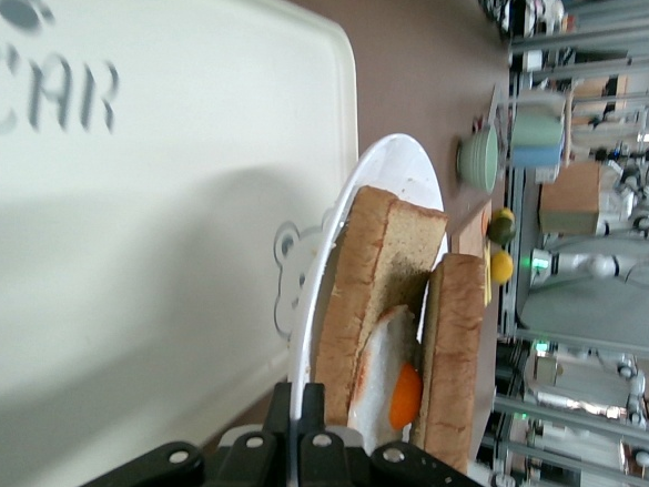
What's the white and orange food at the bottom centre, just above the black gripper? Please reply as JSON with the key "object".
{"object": "fried egg"}
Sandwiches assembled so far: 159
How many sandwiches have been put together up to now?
So far, 159 sandwiches have been assembled.
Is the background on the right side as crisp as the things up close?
No, it's blurrier
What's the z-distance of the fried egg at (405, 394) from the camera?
approx. 19.3 cm
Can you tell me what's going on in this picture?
A sideways view shows a black gripper at a white plate holding bread and a fried egg, next to a cream tray with a bear drawing, with robot arms in the background.
